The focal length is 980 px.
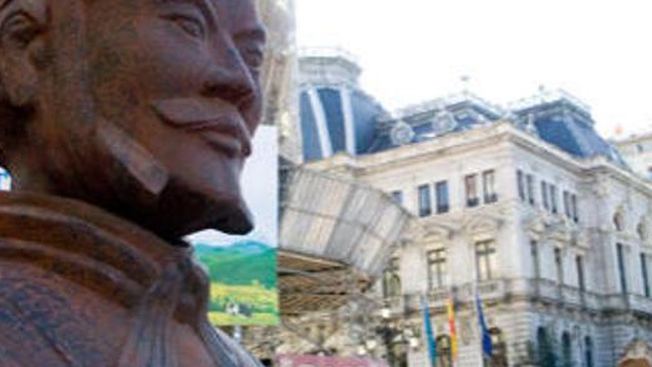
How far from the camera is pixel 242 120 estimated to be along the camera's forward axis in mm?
2032

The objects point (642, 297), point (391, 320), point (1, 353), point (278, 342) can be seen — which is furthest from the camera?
point (642, 297)

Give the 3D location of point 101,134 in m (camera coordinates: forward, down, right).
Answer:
(1.85, -0.09, -0.42)

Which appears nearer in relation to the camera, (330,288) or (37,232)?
(37,232)

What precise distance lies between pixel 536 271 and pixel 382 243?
72.0ft

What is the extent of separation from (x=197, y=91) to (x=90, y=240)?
359 millimetres

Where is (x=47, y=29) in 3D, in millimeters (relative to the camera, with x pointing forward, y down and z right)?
(1915, -296, -531)

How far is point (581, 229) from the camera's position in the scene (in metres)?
42.1

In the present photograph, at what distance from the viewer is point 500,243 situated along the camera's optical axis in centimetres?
3785

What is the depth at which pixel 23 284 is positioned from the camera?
170 centimetres

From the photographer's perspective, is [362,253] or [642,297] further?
[642,297]

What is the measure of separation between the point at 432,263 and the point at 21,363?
126 ft

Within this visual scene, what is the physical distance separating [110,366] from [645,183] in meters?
47.2

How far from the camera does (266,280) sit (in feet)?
46.9

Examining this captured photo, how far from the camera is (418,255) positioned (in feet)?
130

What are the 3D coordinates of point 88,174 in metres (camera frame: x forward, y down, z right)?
(1.87, -0.02, -0.44)

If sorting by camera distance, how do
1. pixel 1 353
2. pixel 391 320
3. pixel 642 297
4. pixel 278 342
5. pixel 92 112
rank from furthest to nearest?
pixel 642 297 → pixel 391 320 → pixel 278 342 → pixel 92 112 → pixel 1 353

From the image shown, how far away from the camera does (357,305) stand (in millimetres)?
19018

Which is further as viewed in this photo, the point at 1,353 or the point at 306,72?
the point at 306,72

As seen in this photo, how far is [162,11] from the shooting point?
194 centimetres

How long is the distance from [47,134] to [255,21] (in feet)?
1.74

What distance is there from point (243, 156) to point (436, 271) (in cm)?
3792

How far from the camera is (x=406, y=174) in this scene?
1597 inches
